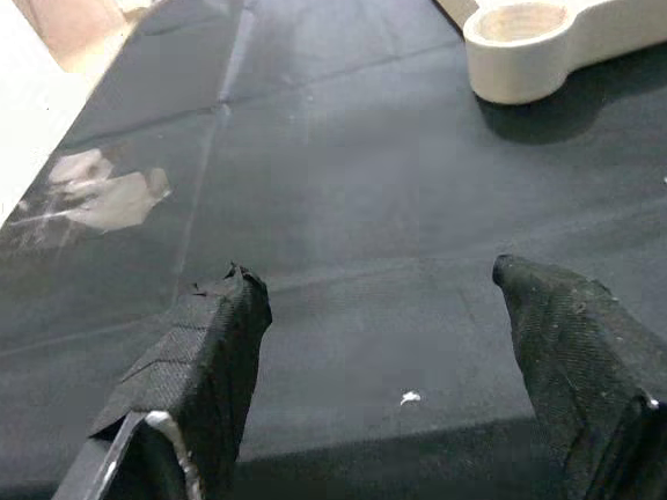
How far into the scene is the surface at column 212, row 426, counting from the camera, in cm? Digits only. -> 7.1
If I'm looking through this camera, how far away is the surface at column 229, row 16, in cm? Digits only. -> 49.2
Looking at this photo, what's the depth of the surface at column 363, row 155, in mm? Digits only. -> 258
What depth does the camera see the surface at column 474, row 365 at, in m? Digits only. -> 0.161
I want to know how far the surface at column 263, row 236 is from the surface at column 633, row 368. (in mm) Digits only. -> 192
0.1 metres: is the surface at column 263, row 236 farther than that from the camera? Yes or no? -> yes
